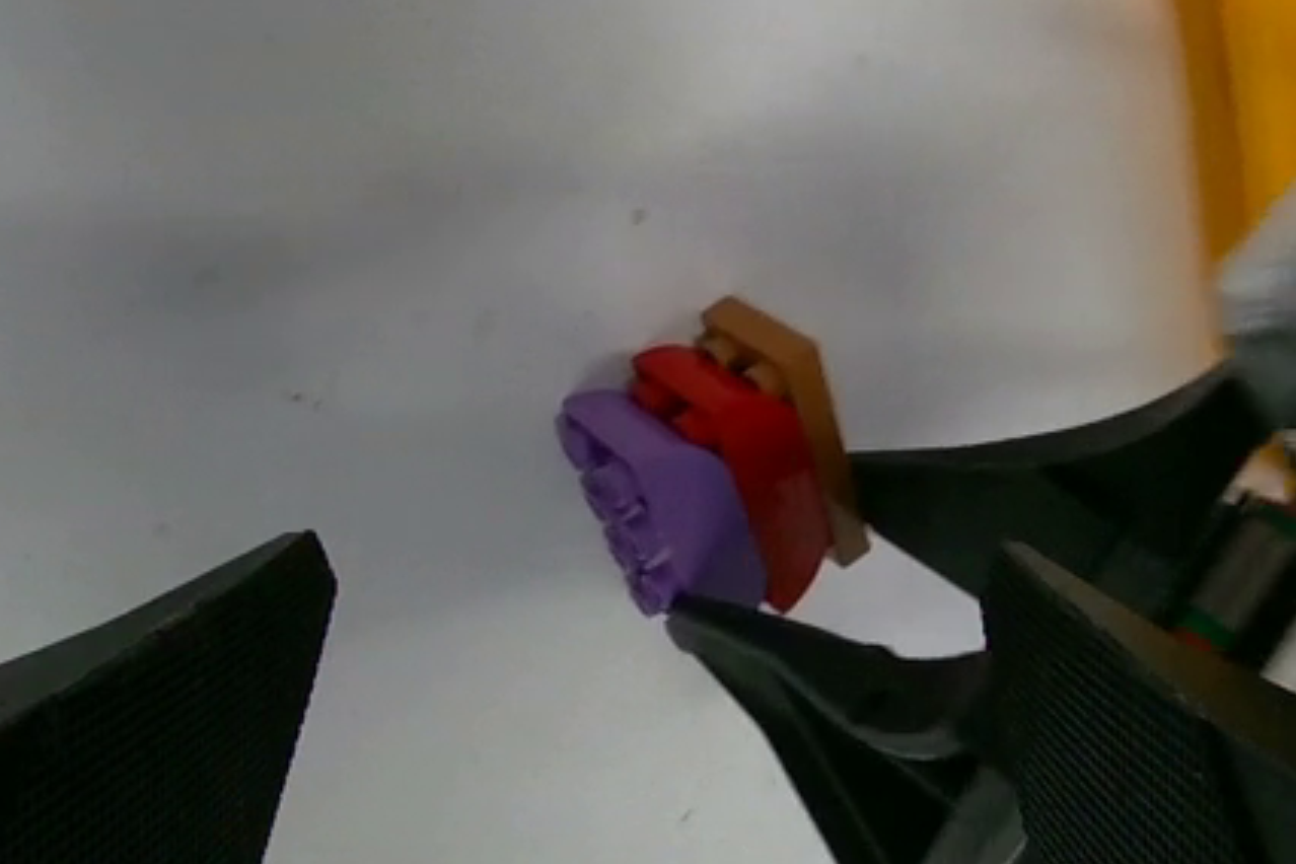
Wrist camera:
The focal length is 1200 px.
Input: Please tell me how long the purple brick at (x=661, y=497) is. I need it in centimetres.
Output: 4.8 centimetres
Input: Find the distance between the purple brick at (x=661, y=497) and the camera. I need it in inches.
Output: 9.6 inches
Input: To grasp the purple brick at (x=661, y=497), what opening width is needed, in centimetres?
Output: 3.0 centimetres
